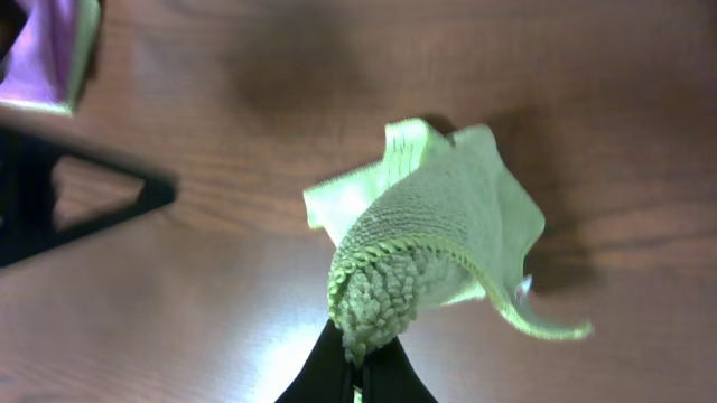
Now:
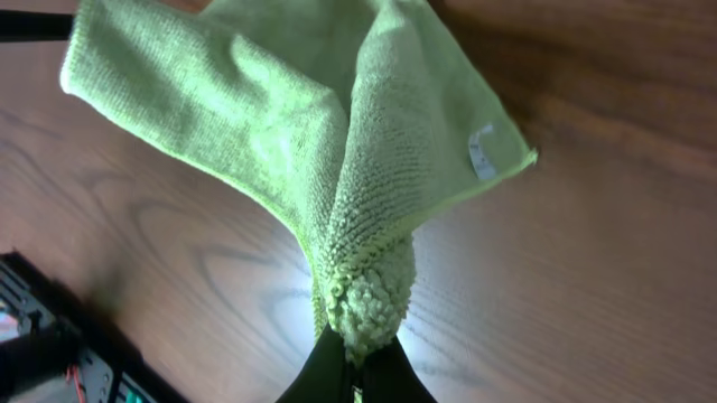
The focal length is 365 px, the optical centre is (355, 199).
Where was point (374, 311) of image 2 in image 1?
on the gripper
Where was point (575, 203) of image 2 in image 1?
hidden
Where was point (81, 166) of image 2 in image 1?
out of view
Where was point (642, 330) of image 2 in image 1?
[477, 382]
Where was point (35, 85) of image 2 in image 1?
out of view
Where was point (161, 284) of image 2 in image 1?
out of view
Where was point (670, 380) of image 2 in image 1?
out of view
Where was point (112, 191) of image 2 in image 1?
out of view
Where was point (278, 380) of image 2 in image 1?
out of view
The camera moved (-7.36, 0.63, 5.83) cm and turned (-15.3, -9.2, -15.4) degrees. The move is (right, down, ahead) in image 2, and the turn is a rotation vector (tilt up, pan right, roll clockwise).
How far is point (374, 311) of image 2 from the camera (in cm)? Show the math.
Match in image 1: it moves with the camera, so can't triangulate
Depth by eye ≈ 7.9 cm
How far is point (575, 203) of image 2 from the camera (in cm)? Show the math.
Match in image 1: hidden, so can't triangulate
Depth by eye ≈ 23.5 cm
